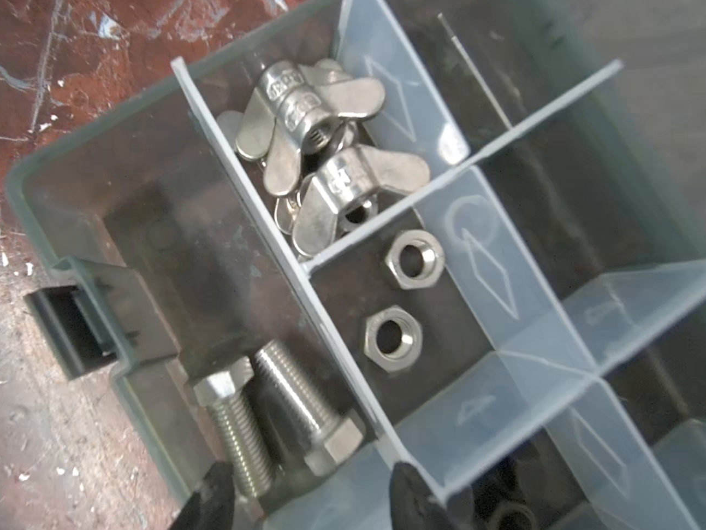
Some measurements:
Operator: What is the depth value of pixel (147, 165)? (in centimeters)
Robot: 14.5
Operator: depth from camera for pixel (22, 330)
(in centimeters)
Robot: 14.2
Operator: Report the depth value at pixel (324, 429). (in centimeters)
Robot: 14.1
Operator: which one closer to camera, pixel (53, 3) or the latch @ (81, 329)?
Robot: latch @ (81, 329)
